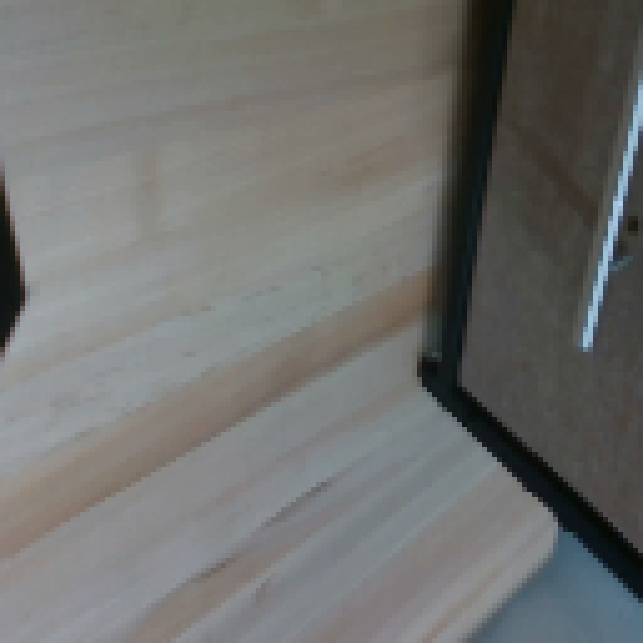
Query: Would you say point (x=439, y=303) or point (x=590, y=248) is farther from the camera?
Result: point (x=439, y=303)
Query: What depth would a depth sensor at the camera report for point (x=469, y=429), in cm? A rough figure will do.
Result: 47
Query: Need depth of point (x=484, y=444) from the camera. Report lengths in cm. A rough figure will do.
Result: 46
Query: what depth is point (x=575, y=339) at
Report lengths in cm. A rough figure will do.
Result: 38
Query: If you stretched a string from point (x=469, y=429) straight to point (x=590, y=248), how long would it be, in cm? A rough figure will do.
Result: 15
Query: Give an estimate of the distance between point (x=575, y=339) and point (x=439, y=303). Report lengths in cm. A rough figure will do.
Result: 13
